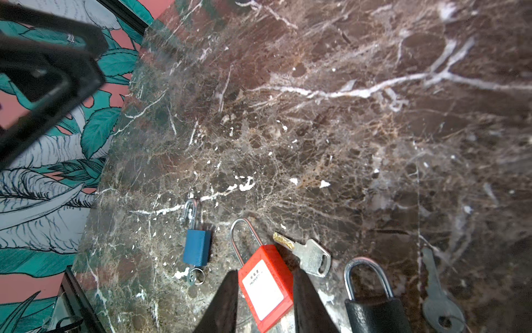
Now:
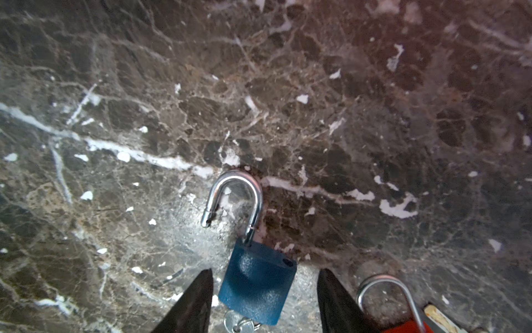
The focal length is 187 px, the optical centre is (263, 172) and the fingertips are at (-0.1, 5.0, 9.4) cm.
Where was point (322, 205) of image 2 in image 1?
[219, 200]
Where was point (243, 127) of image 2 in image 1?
[194, 182]
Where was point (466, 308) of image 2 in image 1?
[296, 227]
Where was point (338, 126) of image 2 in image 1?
[219, 165]
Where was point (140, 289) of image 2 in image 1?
[165, 274]
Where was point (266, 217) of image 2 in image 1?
[202, 216]
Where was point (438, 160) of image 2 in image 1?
[255, 156]
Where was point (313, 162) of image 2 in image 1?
[214, 183]
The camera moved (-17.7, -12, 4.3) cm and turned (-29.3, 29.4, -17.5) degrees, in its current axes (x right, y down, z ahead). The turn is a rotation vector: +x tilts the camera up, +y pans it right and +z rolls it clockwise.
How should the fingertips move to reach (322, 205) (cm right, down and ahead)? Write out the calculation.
In image 1: (219, 200)
Lens distortion: small
Without the rotation = (219, 200) rotated by (29.3, -29.4, 17.5) degrees = (87, 50)
Parallax in x = 87 - 322 = -235 px
Pixels from centre = 87 - 263 = -176 px
Depth = (focal length * move right - pixels from centre * move ahead) / parallax = (187 * (-17.7) - (-176) * 4.3) / (-235) = (-3309.9 - (-756.8)) / (-235) = -2553.1 / (-235) = 10.9 cm
Right of the camera = (x - centre x) * depth / focal length = (322 - 263) * 10.9 / 187 = 3.4 cm
Down from the camera = (y - centre y) * depth / focal length = (205 - 172) * 10.9 / 187 = 1.9 cm
From the fingertips = (right, down, depth) - fingertips = (3.4, 1.9, 10.9) - (-0.1, 5.0, 9.4) = (3.5, -3.1, 1.5) cm
Between the fingers? no
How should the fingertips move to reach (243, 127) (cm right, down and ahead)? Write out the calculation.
In image 1: (194, 182)
Lens distortion: small
Without the rotation = (194, 182) rotated by (29.3, -29.4, 17.5) degrees = (30, -6)
Parallax in x = 30 - 243 = -213 px
Pixels from centre = 30 - 263 = -233 px
Depth = (focal length * move right - pixels from centre * move ahead) / parallax = (187 * (-17.7) - (-233) * 4.3) / (-213) = (-3309.9 - (-1001.9)) / (-213) = -2308 / (-213) = 10.8 cm
Right of the camera: about -1.1 cm
Down from the camera: about -2.4 cm
From the fingertips = (right, down, depth) - fingertips = (-1.1, -2.4, 10.8) - (-0.1, 5.0, 9.4) = (-1.0, -7.4, 1.4) cm
Between the fingers? no
